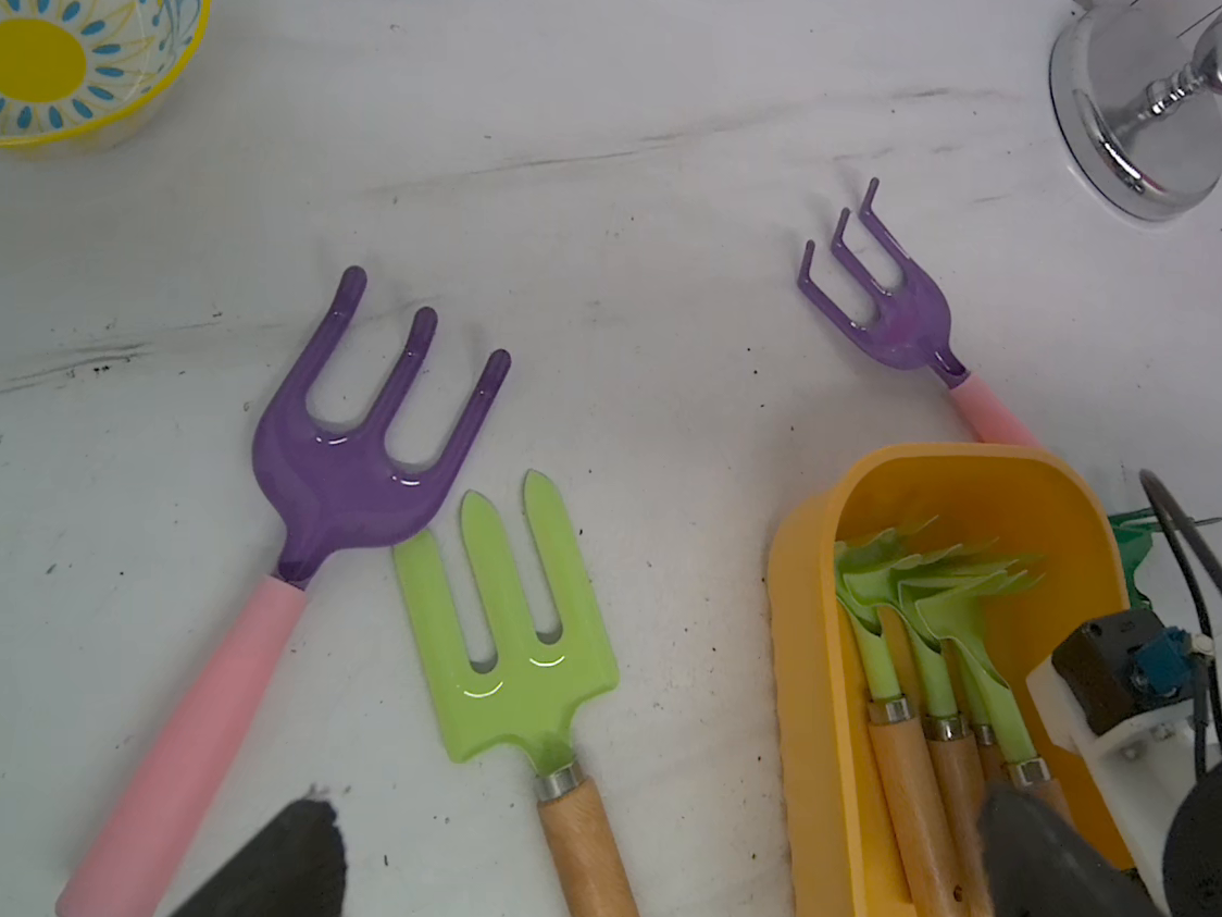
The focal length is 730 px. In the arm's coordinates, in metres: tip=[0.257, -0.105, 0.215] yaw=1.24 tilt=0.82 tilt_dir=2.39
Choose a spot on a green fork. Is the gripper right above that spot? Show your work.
Green fork: pixel (510, 703)
Where the gripper would land: (413, 686)
Offset right in the image: about 0.037 m
Offset up in the image: about -0.006 m
Image right, in the arm's axes = (cos(yaw), sin(yaw)) = (cos(1.24), sin(1.24)) = (0.325, 0.946)
Image up, in the arm's axes = (-sin(yaw), cos(yaw)) = (-0.946, 0.325)
Move = offset right * image right + offset up * image up = 0.037 * (0.325, 0.946) + (-0.006) * (-0.946, 0.325) = (0.018, 0.033) m
Goal = tip + move = (0.257, -0.105) + (0.018, 0.033) = (0.275, -0.072) m
Length of the move = sqrt(0.018^2 + 0.033^2) = 0.038 m
Lined up (within 0.02 m)? 0.038 >= 0.02, so no
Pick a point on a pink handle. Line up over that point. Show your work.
Pink handle: pixel (111, 899)
Where the gripper would land: (413, 686)
Offset right in the image: about -0.085 m
Offset up in the image: about -0.051 m
Image right, in the arm's axes = (cos(yaw), sin(yaw)) = (cos(1.24), sin(1.24)) = (0.325, 0.946)
Image up, in the arm's axes = (-sin(yaw), cos(yaw)) = (-0.946, 0.325)
Move = offset right * image right + offset up * image up = -0.085 * (0.325, 0.946) + (-0.051) * (-0.946, 0.325) = (0.021, -0.097) m
Goal = tip + move = (0.257, -0.105) + (0.021, -0.097) = (0.278, -0.202) m
Length of the move = sqrt(0.021^2 + (-0.097)^2) = 0.099 m
Lined up to begin with (within 0.02 m)? 0.099 >= 0.02, so no
